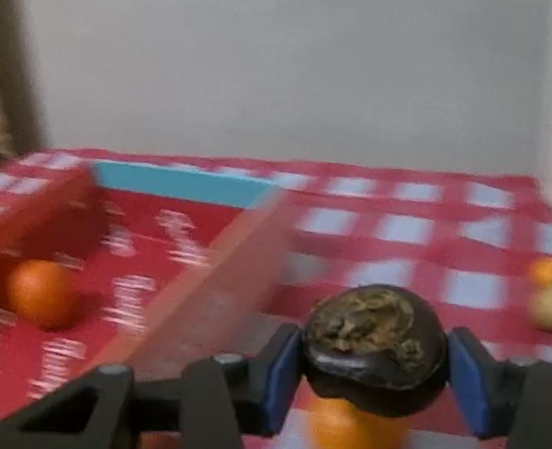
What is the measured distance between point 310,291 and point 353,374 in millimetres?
196

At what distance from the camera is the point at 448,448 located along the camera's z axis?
19.7cm

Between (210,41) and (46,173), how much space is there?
0.227 meters

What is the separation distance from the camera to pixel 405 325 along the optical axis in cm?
11.8

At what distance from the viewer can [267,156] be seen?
22.09 inches

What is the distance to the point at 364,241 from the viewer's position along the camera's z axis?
35.3cm

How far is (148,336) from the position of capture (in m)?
0.199

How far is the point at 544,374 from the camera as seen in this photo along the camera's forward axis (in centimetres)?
8.2

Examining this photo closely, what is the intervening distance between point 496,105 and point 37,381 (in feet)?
1.375

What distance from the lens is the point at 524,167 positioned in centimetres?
44.8

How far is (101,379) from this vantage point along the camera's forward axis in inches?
3.48

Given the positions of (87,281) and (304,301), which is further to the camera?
(87,281)

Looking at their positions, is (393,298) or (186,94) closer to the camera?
(393,298)

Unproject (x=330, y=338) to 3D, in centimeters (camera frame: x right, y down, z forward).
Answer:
(1.2, 2.7, 12.1)

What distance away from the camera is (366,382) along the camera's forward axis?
0.371 ft

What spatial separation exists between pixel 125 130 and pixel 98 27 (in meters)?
0.132

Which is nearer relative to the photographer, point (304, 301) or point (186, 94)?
point (304, 301)

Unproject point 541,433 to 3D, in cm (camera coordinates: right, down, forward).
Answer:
(3.6, 3.0, 6.4)

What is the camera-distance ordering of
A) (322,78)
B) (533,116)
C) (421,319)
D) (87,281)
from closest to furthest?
(421,319)
(87,281)
(533,116)
(322,78)

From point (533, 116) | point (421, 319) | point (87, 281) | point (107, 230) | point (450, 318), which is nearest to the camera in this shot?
point (421, 319)

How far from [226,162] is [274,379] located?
0.410 m

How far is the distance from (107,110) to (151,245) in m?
0.321

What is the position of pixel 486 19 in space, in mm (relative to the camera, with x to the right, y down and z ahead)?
(176, -178, 404)
